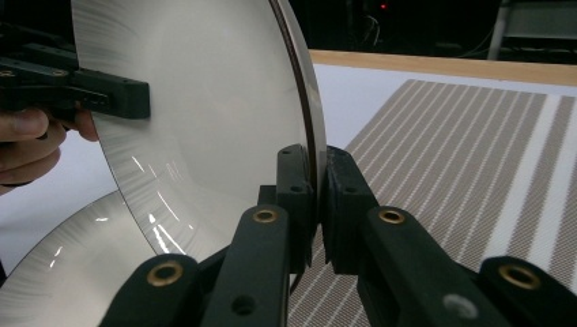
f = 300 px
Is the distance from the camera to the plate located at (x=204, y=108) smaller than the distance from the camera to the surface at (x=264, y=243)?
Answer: no
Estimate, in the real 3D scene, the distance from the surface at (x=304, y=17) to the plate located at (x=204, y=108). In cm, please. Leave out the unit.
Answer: 148.8
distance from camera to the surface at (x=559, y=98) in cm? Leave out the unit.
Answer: 29.9
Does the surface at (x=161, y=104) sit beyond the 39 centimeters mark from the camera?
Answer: no
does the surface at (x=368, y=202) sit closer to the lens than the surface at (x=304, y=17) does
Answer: yes
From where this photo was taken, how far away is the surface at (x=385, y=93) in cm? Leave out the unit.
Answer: 38.6
